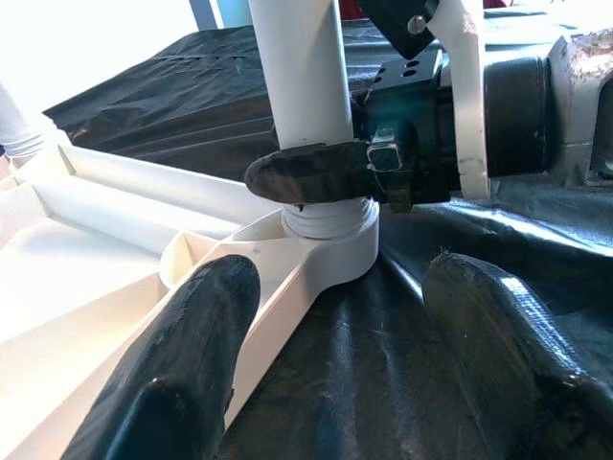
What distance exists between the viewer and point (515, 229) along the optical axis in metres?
0.231

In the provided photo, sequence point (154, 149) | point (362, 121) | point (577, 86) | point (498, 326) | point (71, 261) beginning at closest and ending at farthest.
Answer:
1. point (498, 326)
2. point (577, 86)
3. point (362, 121)
4. point (71, 261)
5. point (154, 149)

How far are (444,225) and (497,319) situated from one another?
0.183 meters

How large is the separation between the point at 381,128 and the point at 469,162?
37 mm

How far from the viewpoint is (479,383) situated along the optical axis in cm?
7.5

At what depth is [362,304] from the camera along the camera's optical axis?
210 mm

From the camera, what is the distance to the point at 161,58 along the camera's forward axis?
66.8 centimetres

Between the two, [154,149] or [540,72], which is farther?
[154,149]

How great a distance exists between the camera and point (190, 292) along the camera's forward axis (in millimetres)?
77

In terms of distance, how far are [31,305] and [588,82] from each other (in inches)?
11.68

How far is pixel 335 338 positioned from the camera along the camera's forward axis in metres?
0.197

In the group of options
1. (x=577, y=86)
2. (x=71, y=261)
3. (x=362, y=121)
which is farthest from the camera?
(x=71, y=261)

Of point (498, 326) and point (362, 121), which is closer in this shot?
point (498, 326)

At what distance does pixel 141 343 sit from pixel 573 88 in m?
0.150

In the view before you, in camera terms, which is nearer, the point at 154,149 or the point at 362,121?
the point at 362,121

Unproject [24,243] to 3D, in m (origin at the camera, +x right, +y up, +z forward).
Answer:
(-0.213, -0.009, 0.292)

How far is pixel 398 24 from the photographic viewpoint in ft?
0.438

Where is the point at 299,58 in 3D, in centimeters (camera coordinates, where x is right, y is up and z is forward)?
(-0.5, 7.1, 16.1)

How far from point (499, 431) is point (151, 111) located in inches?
19.37

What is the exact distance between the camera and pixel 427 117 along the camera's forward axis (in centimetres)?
15.5

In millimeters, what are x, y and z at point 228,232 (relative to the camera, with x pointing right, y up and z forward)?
(-53, -1, 253)

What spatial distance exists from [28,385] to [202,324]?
16.9 cm

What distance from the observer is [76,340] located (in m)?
0.193
